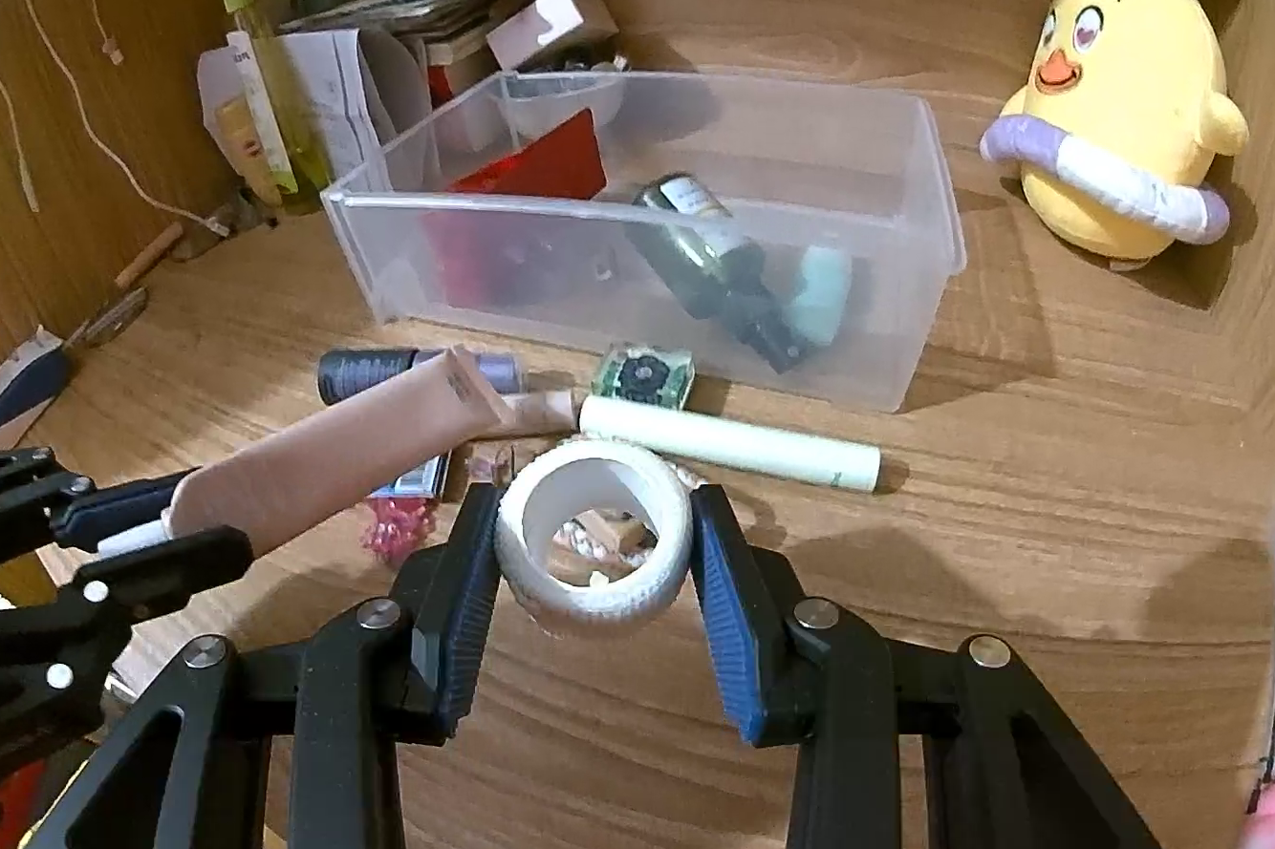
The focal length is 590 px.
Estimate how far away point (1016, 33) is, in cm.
28.5
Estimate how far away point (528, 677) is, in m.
0.157
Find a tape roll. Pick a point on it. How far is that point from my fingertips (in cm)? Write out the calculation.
Where the fingertips would meet: pixel (596, 521), depth ≈ 12.9 cm
Tape roll: pixel (582, 475), depth ≈ 11.8 cm
Forward = object depth - fingertip depth = 11.8 - 12.9 = -1.1 cm
Right of the fingertips ≈ -0.3 cm
Down from the fingertips ≈ -1.3 cm
Distance = √(forward² + right² + down²) = √((-1.1)² + (-0.3)² + (-1.3)²) = 1.7 cm
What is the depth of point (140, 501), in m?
0.136
